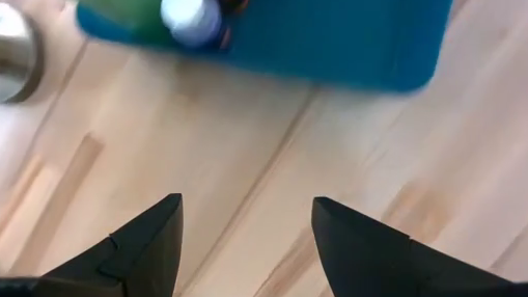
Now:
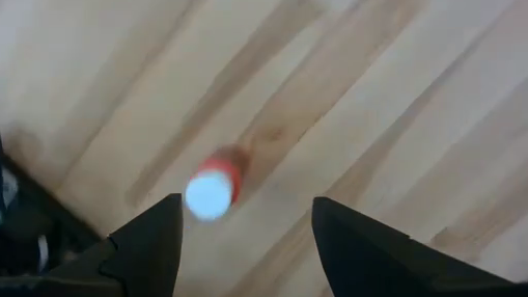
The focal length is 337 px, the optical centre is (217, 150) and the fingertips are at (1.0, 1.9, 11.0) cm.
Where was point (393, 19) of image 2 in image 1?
[426, 225]
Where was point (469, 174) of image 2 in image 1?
out of view
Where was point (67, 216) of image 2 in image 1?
out of view
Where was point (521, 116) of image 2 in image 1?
out of view
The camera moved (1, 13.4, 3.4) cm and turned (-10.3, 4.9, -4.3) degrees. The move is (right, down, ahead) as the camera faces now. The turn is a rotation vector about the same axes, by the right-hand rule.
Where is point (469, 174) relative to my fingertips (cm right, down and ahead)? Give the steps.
Match in image 1: out of view, so can't triangulate
Depth ≈ 26.3 cm
Right of the camera ≈ 19.9 cm
Down from the camera ≈ 1.9 cm
Offset = (right, down, depth) − fingertips = (19.9, 1.9, 26.3) − (1.0, 1.9, 11.0) = (18.9, 0.0, 15.3) cm
If I closed now, would that point be between the fingertips? no
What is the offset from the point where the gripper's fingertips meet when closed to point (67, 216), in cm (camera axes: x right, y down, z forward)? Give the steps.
Match in image 1: out of view, so can't triangulate
Depth ≈ 31.3 cm
Right of the camera = (x − centre x) × depth / focal length = (67 − 217) × 31.3 / 337 = -13.9 cm
Down from the camera = (y − centre y) × depth / focal length = (216 − 150) × 31.3 / 337 = 6.1 cm
Offset = (right, down, depth) − fingertips = (-13.9, 6.1, 31.3) − (1.0, 1.9, 11.0) = (-14.9, 4.2, 20.3) cm
If I closed now, would that point be between the fingertips? no
